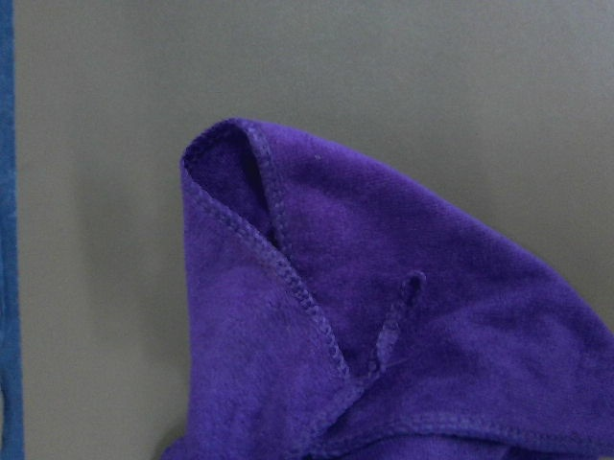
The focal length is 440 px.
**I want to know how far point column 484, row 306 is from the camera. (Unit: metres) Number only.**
0.183

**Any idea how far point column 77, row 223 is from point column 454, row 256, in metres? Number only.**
0.159

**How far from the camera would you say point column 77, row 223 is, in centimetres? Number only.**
18.8

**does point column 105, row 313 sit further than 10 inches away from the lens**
Nope

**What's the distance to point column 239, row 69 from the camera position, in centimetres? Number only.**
18.0

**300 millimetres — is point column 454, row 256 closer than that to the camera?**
Yep

